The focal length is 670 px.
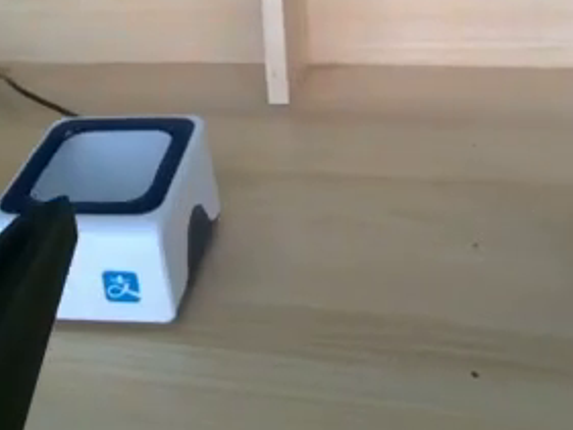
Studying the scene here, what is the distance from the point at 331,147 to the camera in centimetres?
49.2

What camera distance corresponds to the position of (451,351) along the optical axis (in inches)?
12.04

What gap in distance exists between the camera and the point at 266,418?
27.9 centimetres

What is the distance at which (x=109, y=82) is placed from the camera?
651 millimetres

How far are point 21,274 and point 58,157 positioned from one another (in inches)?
11.17

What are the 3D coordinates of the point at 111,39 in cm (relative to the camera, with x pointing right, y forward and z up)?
(-17.9, 68.9, 17.7)

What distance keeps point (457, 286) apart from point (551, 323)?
0.049 metres

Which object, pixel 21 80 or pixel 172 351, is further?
pixel 21 80

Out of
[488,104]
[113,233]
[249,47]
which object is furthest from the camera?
[249,47]

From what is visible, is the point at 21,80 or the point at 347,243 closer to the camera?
the point at 347,243

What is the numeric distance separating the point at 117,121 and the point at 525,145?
0.913 ft

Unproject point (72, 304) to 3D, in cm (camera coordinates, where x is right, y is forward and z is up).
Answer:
(-10.6, 33.0, -4.5)

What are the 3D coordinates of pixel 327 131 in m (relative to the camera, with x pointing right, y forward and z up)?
(0.031, 0.517, 0.063)

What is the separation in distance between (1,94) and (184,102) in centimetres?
19.4

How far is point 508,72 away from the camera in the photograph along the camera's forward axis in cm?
59.1

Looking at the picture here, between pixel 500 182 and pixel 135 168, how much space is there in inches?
9.07

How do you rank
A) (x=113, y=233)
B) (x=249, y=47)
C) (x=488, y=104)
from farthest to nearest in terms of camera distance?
(x=249, y=47)
(x=488, y=104)
(x=113, y=233)

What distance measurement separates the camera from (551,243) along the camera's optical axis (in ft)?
1.222

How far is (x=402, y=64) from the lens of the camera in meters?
0.626

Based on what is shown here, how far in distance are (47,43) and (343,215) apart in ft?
1.482

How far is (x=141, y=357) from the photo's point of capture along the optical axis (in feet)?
1.035

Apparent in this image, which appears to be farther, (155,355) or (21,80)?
(21,80)

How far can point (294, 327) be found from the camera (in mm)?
327
